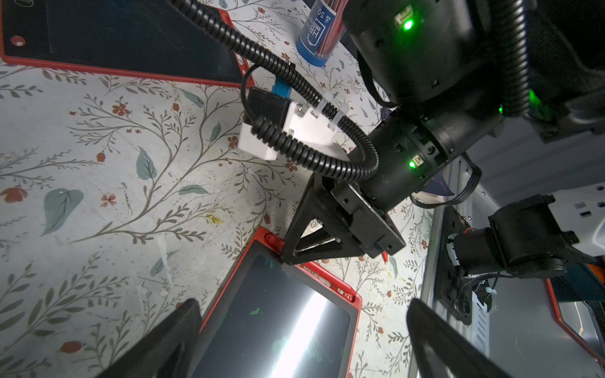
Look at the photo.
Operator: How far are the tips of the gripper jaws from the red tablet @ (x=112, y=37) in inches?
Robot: 12.1 inches.
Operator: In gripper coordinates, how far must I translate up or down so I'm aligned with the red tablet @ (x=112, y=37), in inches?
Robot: It's 4.7 inches up.
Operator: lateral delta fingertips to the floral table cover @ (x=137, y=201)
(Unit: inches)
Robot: Around 5.5 inches to the left.
